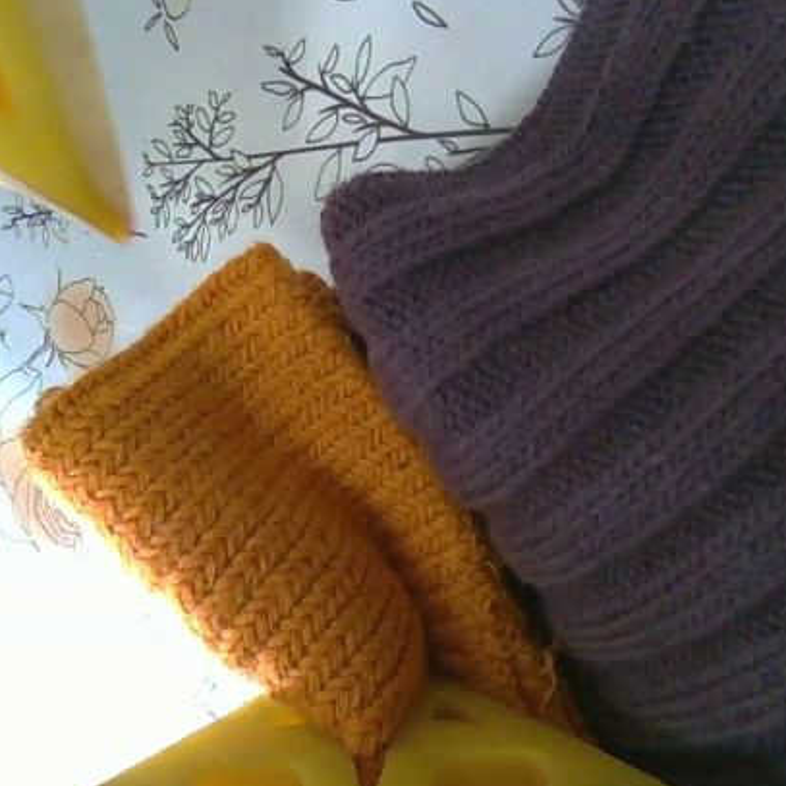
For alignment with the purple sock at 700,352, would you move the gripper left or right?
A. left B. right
B
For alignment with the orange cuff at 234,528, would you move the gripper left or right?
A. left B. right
A
